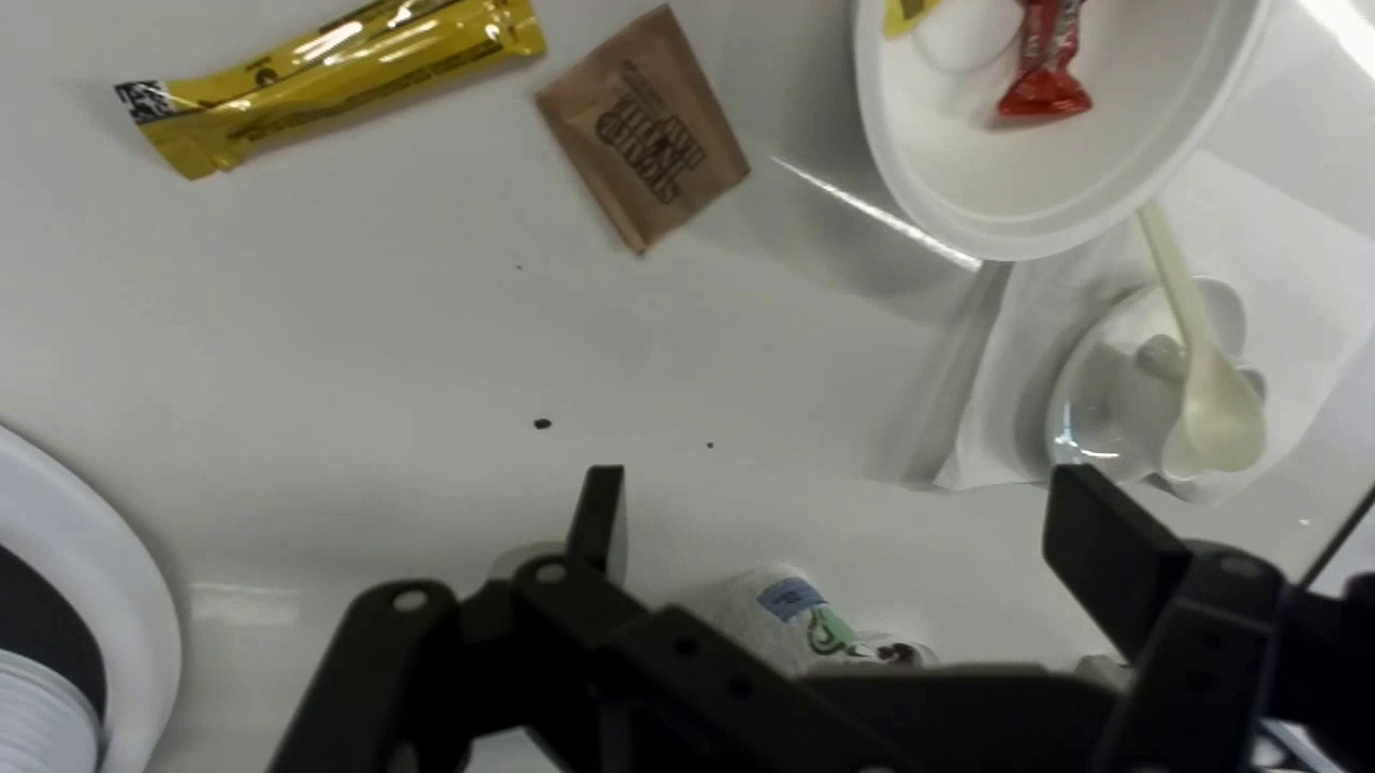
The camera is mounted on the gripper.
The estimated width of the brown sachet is 5 cm.
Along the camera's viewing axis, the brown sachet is 25 cm out.
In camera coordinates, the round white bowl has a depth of 25 cm.
